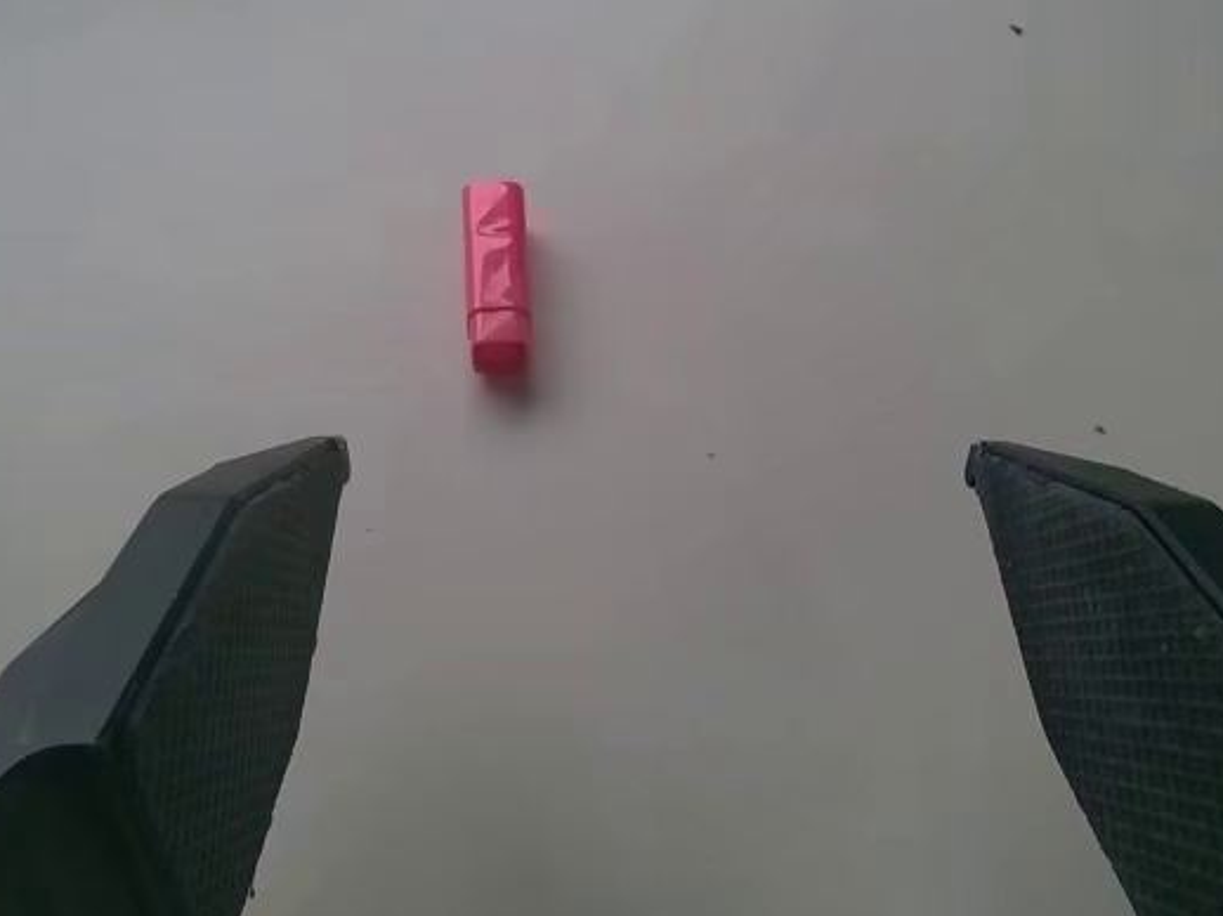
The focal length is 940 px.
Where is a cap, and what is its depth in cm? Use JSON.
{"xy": [499, 272], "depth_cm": 14.7}
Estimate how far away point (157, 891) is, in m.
0.062
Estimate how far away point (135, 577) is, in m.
0.067
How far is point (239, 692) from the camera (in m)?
0.071
